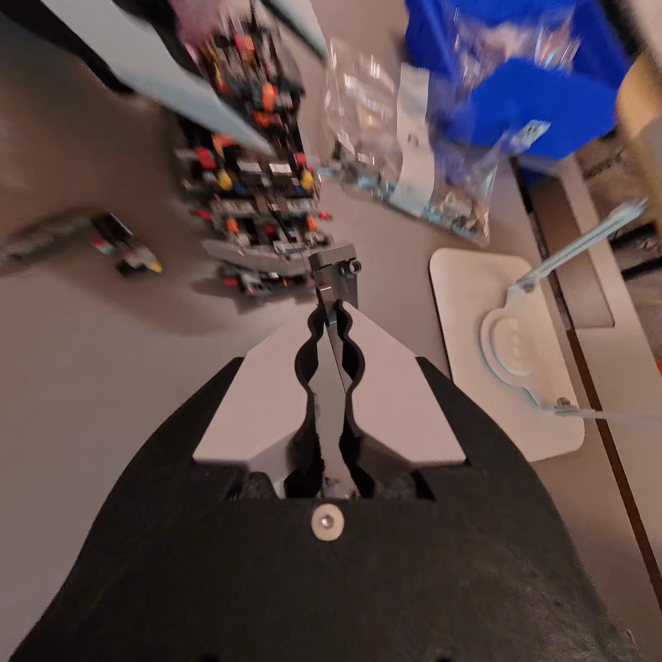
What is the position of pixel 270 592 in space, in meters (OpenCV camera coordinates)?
(-0.009, 0.039, 0.041)

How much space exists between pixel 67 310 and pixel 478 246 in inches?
15.52

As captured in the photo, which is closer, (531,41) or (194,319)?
(194,319)

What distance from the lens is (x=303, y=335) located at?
105mm

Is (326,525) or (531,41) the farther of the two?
(531,41)

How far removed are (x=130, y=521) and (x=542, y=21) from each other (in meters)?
0.704

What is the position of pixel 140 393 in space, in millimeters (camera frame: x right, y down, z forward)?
(-125, 41, 182)

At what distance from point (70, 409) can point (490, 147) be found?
21.67 inches

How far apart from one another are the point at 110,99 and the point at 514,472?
35.5cm

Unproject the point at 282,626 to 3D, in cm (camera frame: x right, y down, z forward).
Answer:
(-0.7, 4.1, 3.9)

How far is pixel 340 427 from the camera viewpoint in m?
0.220

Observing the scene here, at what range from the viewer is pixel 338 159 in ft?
0.925

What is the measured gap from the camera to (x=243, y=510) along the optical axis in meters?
0.051

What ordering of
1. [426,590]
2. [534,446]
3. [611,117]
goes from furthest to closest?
[611,117] → [534,446] → [426,590]

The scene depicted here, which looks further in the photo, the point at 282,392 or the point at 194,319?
the point at 194,319

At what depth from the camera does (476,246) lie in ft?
1.104

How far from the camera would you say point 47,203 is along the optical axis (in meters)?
0.193

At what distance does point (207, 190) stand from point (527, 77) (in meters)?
0.356

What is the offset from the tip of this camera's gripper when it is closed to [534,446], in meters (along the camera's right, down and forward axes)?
(0.203, 0.130, 0.125)

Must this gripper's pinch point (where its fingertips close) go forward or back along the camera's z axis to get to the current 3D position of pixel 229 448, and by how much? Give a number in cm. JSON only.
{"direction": "back", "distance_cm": 8.7}

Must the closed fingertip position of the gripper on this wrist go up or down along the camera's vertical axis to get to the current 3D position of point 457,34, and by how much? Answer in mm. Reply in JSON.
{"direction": "up", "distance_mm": 362}

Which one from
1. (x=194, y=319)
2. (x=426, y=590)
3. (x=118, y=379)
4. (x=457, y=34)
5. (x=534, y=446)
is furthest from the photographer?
(x=457, y=34)

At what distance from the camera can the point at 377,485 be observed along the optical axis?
0.074 m

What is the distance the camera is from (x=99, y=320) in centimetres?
18.5

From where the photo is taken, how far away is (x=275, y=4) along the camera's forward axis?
0.097m

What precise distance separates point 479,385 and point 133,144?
1.222 ft

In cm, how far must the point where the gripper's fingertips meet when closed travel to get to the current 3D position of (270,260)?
7.7
